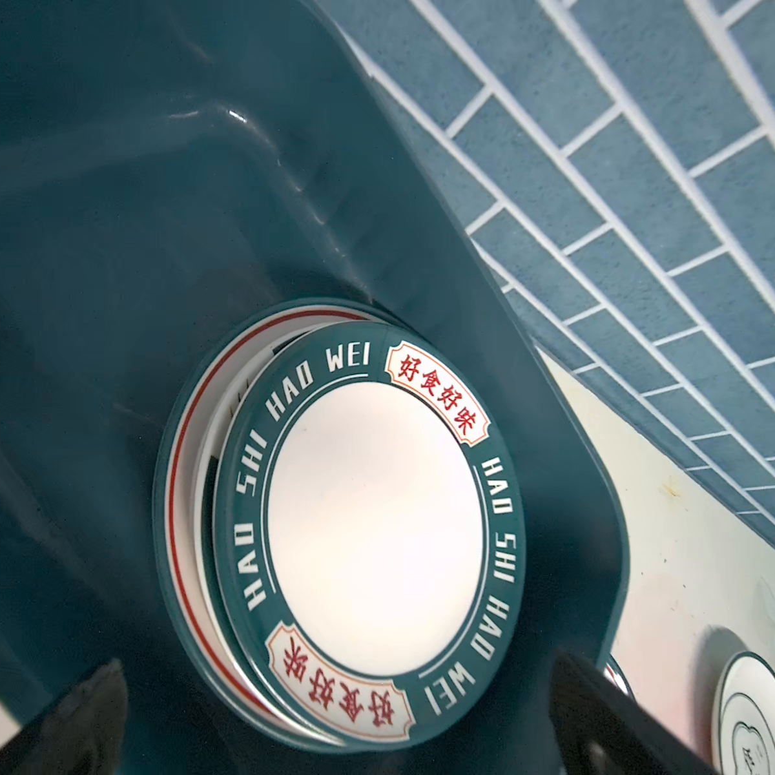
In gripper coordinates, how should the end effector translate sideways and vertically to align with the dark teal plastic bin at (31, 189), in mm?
131 mm left, 89 mm up
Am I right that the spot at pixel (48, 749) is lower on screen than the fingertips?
yes
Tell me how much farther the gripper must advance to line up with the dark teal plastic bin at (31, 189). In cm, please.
15.4 cm
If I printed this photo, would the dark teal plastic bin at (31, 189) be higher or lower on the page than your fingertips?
higher
